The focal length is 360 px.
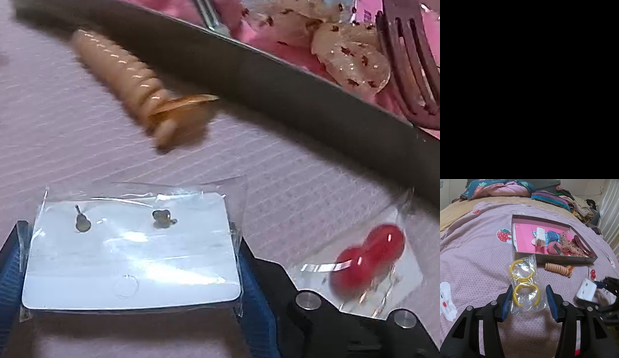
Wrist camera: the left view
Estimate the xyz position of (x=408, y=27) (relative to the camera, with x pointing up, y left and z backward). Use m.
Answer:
(0.077, -0.111, -0.167)

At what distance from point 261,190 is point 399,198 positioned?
73 mm

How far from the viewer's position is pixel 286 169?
0.156 meters

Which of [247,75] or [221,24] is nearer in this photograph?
[247,75]

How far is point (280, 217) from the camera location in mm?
145

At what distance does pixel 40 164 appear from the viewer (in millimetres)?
137

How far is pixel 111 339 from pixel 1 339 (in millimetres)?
48

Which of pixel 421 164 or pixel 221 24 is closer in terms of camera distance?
pixel 421 164

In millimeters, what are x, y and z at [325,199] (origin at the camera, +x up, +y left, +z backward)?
(-10, -47, -152)

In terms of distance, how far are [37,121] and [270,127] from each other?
10.9cm

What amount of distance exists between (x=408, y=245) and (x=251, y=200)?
0.266 ft

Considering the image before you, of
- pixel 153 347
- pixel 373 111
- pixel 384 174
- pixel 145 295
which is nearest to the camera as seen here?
pixel 145 295

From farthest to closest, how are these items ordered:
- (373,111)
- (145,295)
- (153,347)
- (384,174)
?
(384,174) → (373,111) → (153,347) → (145,295)

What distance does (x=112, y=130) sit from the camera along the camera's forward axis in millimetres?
151

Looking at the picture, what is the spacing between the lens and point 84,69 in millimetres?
163

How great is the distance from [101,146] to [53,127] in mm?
25

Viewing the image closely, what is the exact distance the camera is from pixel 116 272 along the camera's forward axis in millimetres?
94

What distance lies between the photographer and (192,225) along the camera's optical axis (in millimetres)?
108

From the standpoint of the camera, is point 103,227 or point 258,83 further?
point 258,83

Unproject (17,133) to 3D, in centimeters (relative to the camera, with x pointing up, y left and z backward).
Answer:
(2.0, 9.1, -14.1)

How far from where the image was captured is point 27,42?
0.549 ft

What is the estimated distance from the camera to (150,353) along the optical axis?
0.114m

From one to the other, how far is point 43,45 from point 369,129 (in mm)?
171
